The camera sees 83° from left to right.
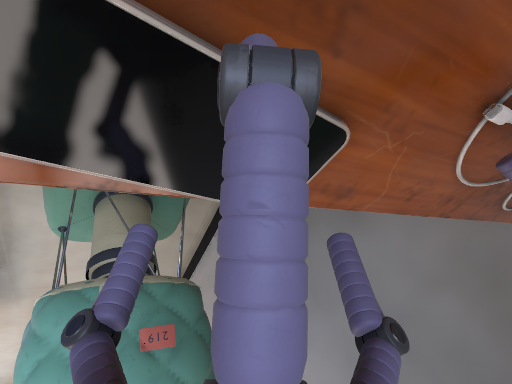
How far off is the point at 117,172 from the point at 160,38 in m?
0.065

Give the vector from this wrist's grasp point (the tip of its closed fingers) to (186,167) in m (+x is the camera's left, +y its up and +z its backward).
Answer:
(0.031, 0.012, -0.012)

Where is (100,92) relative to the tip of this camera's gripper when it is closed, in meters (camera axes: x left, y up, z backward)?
(0.053, 0.036, 0.026)

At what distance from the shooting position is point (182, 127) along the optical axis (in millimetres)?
125

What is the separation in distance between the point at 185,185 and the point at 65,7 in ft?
0.284

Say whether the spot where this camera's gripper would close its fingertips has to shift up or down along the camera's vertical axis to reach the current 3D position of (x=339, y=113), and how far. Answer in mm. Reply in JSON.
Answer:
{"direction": "up", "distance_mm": 42}

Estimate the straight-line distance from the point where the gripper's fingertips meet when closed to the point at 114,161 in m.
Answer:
0.061

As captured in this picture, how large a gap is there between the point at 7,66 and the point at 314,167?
0.140 metres

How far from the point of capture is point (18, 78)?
95 mm

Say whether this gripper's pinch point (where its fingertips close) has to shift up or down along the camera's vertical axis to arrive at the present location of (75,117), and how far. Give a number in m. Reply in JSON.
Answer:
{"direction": "up", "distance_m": 0.028}

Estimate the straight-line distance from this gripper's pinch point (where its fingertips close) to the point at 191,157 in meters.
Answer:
0.033

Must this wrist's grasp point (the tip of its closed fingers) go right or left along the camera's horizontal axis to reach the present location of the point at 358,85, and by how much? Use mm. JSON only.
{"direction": "right", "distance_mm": 55}

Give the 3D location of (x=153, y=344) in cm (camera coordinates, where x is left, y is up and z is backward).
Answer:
(19.0, -28.3, -53.7)

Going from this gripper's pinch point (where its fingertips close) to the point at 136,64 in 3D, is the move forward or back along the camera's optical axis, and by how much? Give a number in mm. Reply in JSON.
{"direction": "back", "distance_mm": 30}

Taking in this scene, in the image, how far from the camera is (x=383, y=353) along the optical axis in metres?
0.103

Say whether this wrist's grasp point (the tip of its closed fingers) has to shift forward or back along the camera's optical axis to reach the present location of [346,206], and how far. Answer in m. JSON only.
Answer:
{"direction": "forward", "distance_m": 0.101}

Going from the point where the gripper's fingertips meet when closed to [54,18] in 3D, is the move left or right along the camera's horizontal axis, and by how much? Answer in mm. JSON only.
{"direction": "left", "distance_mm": 56}

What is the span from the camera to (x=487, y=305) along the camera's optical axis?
1.433ft

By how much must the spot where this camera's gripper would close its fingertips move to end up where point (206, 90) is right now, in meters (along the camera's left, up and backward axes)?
(0.016, 0.040, 0.016)

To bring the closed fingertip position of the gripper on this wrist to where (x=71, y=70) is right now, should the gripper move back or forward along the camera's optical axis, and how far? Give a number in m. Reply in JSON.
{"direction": "back", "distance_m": 0.034}
